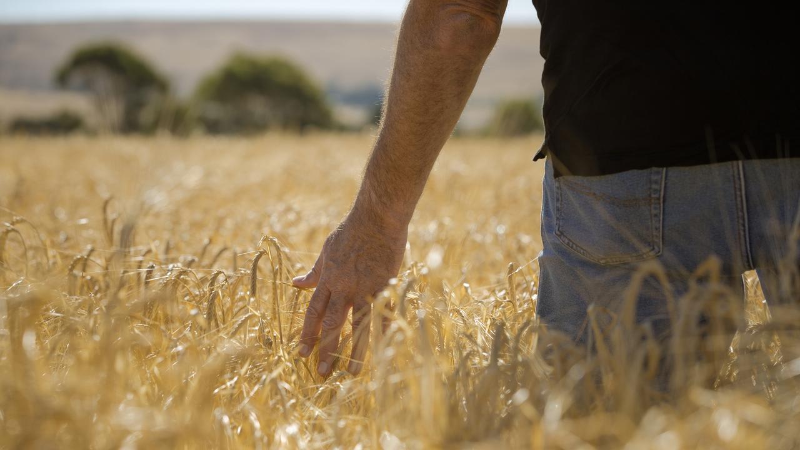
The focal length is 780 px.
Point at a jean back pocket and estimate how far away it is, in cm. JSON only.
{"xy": [611, 214], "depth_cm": 99.4}
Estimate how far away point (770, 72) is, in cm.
90.3
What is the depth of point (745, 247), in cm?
95.3
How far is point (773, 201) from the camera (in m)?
0.941
